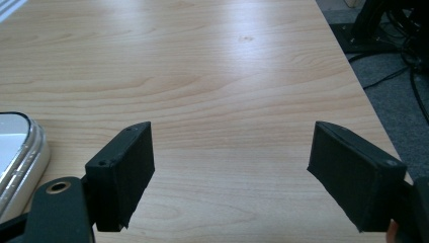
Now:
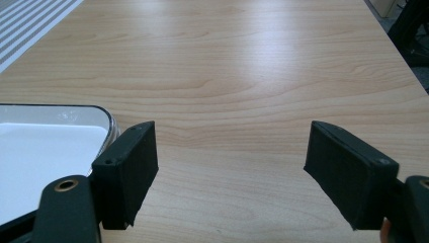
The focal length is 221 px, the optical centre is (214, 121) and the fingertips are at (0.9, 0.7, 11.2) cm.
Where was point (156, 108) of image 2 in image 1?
[94, 110]
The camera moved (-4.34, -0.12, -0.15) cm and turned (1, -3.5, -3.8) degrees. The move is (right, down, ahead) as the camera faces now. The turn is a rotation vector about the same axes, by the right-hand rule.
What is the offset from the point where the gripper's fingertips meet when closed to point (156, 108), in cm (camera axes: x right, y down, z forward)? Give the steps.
In image 1: (94, 110)
Lens distortion: small
Corrected for the turn = (94, 110) rotated by (-1, 3.5, 3.8) degrees = (112, 107)
Shift in x = 112 - 156 = -44 px
Pixels from centre = 112 - 214 = -102 px
Depth = (focal length * move right - pixels from centre * move ahead) / shift = (221 * (-4.34) - (-102) * (-0.15)) / (-44) = (-959.14 - 15.3) / (-44) = -974.44 / (-44) = 22.1 cm
Right of the camera = (x - centre x) * depth / focal length = (156 - 214) * 22.1 / 221 = -5.8 cm
Down from the camera = (y - centre y) * depth / focal length = (108 - 121) * 22.1 / 221 = -1.3 cm
Offset = (right, down, depth) - fingertips = (-5.8, -1.3, 22.1) - (0.9, 0.7, 11.2) = (-6.7, -2.0, 10.9) cm
Between the fingers? no
